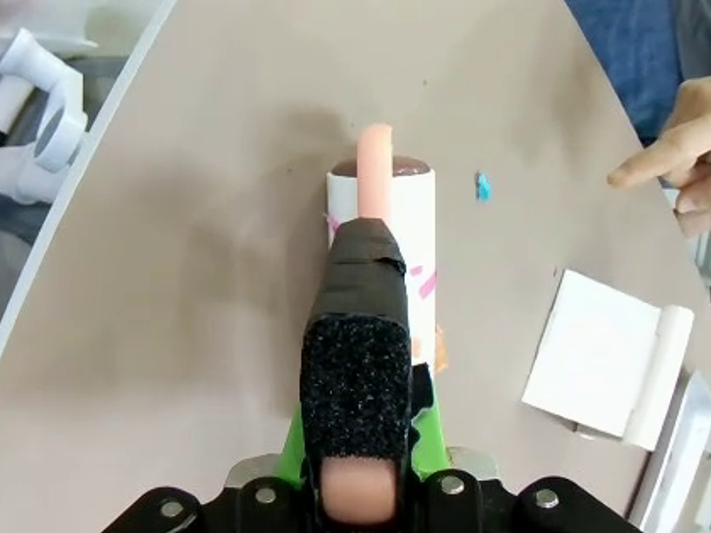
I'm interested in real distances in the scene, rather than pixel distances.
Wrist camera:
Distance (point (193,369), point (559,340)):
0.29 meters
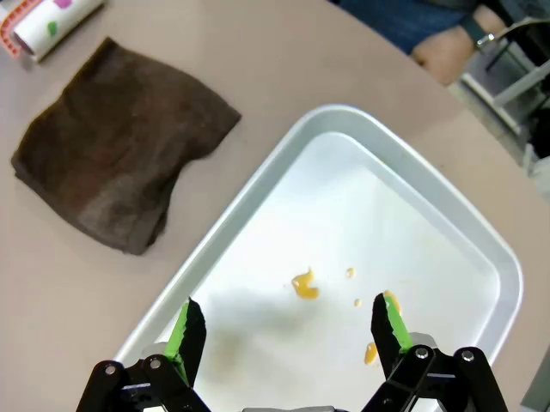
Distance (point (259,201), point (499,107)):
1.52 meters
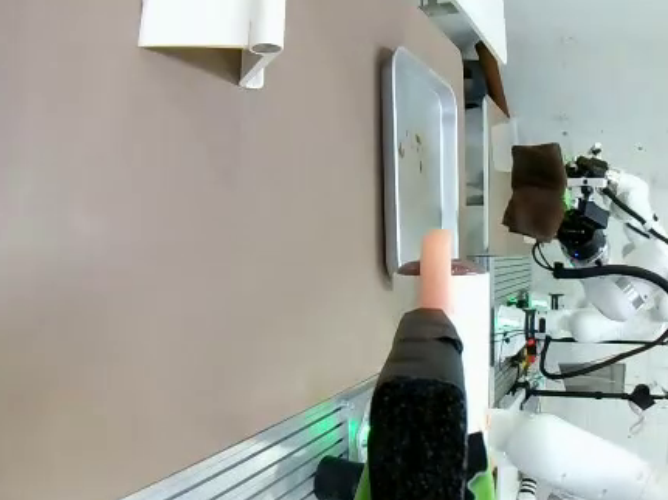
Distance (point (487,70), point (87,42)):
3.54 meters
